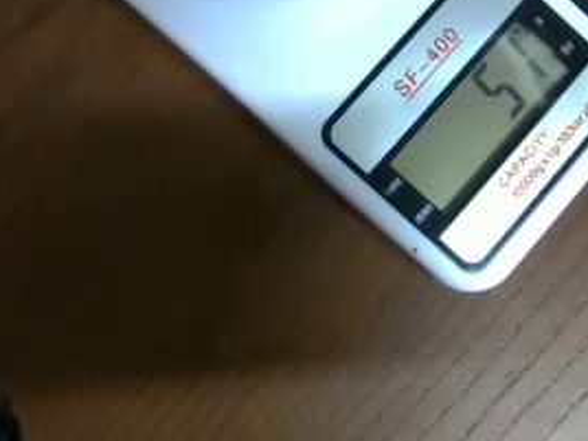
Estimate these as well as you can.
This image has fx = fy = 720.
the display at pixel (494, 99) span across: 0.02 meters
